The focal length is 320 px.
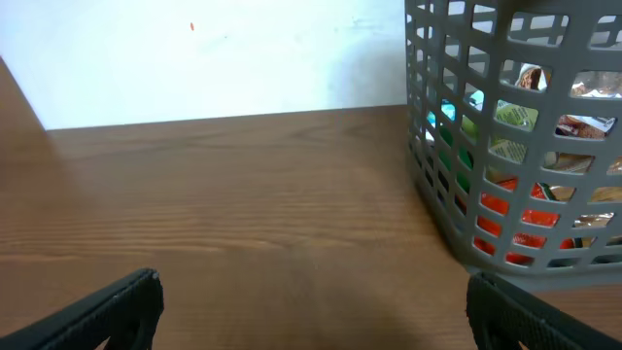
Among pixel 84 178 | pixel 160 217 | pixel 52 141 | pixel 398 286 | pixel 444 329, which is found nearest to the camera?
pixel 444 329

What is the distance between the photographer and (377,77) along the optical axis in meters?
0.583

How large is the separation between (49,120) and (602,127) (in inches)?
33.61

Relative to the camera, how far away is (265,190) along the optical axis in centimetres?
41.4

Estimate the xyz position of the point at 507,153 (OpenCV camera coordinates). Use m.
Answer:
(0.119, -0.014, 0.191)

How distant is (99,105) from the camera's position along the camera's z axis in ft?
1.997

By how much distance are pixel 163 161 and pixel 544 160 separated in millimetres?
485

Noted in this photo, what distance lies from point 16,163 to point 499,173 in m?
0.700

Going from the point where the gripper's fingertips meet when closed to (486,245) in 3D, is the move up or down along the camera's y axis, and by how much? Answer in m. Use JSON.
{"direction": "down", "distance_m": 0.021}

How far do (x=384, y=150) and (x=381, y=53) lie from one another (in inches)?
7.83

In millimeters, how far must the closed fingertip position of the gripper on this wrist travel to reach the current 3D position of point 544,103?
149

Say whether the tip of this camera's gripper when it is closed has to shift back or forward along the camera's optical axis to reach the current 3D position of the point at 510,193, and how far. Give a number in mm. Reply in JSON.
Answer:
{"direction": "forward", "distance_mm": 102}

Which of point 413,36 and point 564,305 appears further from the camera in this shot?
point 413,36

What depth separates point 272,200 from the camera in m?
0.393

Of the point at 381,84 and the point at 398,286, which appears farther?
the point at 381,84

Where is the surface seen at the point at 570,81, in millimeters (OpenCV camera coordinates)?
(119, -44, 144)

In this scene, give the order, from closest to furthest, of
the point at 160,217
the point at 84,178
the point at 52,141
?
the point at 160,217
the point at 84,178
the point at 52,141

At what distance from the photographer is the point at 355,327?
0.826 ft

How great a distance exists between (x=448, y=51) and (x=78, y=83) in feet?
2.124

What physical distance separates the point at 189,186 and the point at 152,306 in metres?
0.364

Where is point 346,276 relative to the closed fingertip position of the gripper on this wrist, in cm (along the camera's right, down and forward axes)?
(3.2, 6.0, 19.7)

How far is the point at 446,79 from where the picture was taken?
0.822 feet

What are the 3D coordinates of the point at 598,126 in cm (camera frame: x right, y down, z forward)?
(23.9, -4.1, 26.1)

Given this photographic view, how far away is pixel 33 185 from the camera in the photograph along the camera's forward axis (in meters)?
0.466

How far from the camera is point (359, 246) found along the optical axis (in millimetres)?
322

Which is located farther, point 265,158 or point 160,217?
point 265,158

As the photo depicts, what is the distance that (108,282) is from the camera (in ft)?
1.004
